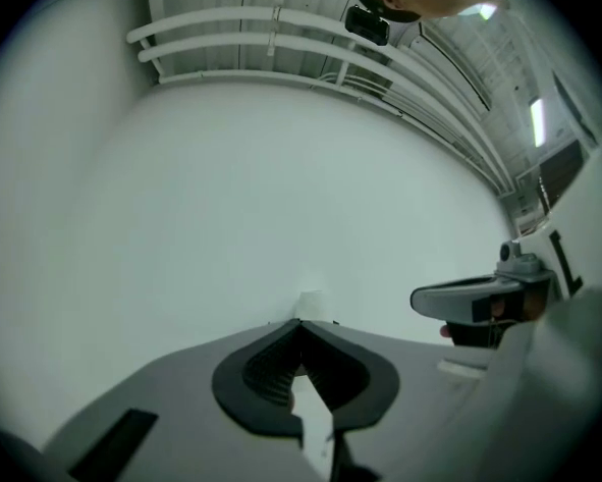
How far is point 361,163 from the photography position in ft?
2.37

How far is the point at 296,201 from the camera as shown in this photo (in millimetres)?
554

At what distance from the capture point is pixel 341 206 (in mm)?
599

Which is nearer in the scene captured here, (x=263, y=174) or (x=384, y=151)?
(x=263, y=174)

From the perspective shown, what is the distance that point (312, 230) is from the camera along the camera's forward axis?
0.53 meters

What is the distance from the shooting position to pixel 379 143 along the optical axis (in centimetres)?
84.5

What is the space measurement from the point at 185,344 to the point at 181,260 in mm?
253

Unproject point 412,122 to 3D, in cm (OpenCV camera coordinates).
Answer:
(102.1, -108.1, 103.9)

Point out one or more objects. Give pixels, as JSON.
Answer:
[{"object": "white toilet paper roll", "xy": [313, 299]}]

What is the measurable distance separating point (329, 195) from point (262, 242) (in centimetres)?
32.6

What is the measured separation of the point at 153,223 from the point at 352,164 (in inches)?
34.45

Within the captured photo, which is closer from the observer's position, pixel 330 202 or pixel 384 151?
pixel 330 202

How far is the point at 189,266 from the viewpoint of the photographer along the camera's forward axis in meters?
0.40

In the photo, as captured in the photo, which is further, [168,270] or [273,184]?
[273,184]

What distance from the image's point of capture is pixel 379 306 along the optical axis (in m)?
0.51

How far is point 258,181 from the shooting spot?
54.0 cm

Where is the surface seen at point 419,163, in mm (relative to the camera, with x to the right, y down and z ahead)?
(873, -572, 918)

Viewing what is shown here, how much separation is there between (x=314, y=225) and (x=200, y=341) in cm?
51.7
